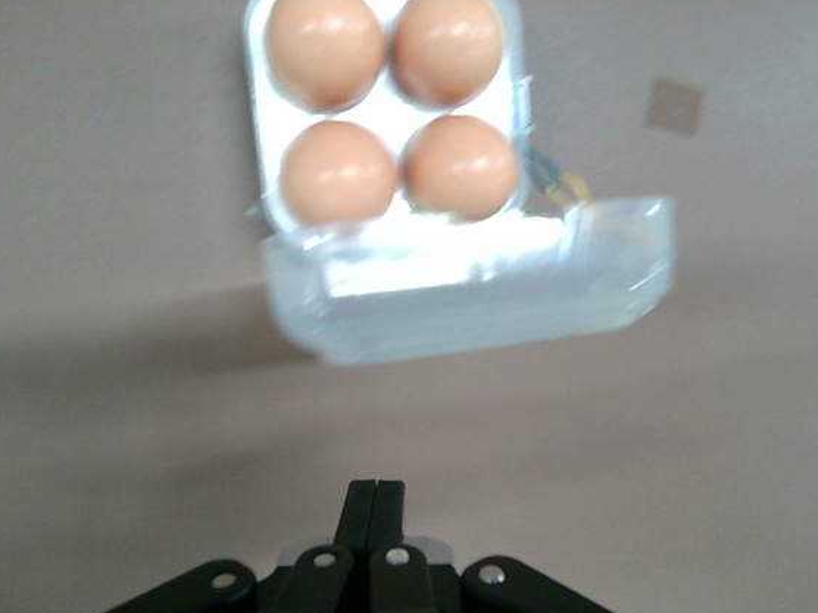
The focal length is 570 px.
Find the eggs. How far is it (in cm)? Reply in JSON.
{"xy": [327, 40], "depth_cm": 18.6}
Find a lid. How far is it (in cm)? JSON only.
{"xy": [467, 285], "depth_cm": 19.7}
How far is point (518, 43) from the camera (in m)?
0.244
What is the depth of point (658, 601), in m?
0.309
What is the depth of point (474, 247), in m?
0.199
